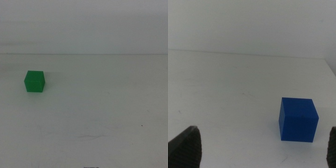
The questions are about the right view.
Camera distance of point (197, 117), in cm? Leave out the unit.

37.9

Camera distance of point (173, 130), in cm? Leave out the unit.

34.6

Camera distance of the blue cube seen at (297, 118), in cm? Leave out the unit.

31.4

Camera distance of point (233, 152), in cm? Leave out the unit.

31.6

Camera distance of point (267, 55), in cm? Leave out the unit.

65.5

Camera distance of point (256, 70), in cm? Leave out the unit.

56.1

